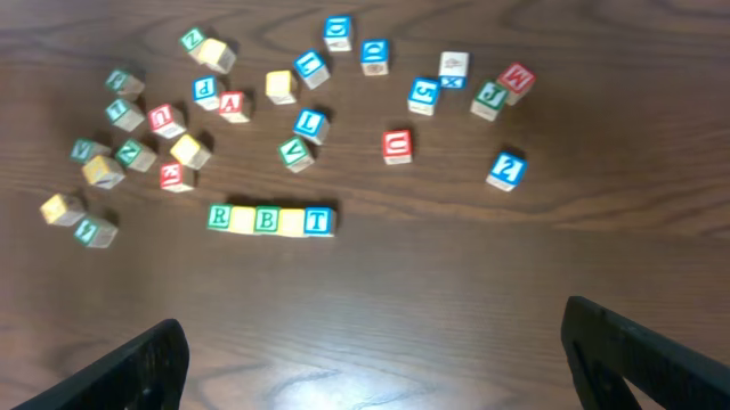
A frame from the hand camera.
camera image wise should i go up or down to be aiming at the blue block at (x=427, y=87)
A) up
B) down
A
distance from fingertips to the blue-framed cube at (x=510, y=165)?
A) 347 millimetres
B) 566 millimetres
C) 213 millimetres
A
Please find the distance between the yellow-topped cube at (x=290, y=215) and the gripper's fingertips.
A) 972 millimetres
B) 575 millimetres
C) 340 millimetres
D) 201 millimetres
C
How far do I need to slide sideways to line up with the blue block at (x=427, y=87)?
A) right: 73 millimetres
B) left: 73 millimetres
A
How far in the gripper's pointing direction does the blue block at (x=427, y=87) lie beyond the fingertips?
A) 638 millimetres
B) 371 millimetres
B
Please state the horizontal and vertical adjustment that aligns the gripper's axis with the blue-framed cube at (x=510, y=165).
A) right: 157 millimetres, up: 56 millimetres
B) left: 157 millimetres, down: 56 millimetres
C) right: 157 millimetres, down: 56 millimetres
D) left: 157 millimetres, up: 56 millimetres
C
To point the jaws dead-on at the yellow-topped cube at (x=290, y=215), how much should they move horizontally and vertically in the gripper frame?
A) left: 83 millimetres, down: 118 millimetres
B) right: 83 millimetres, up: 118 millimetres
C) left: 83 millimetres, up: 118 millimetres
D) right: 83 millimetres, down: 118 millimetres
A
